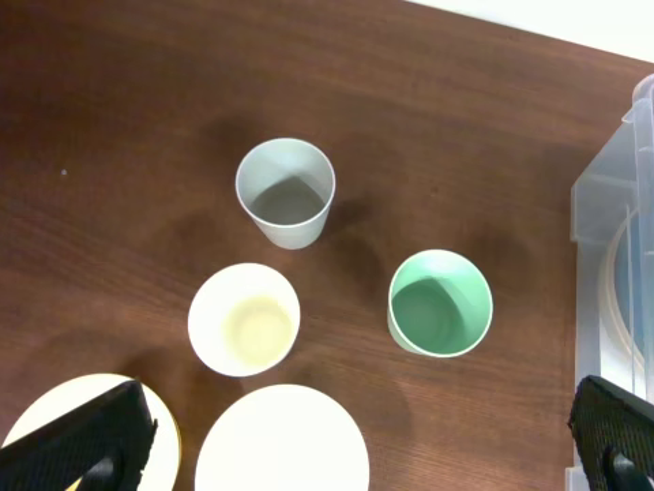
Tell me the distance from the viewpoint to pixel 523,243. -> 0.417 metres from the camera.
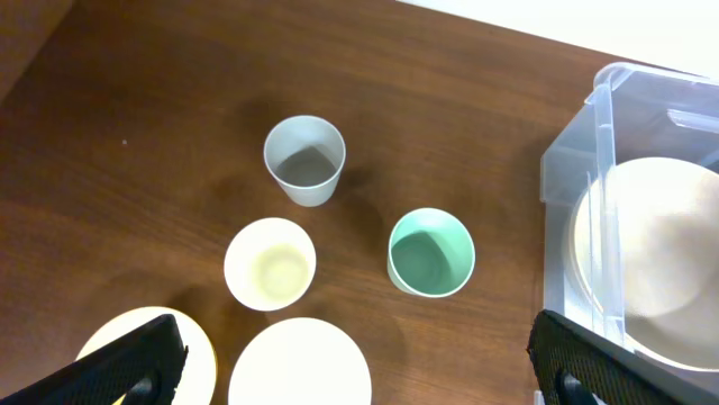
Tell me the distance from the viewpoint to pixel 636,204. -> 0.411 metres from the camera.
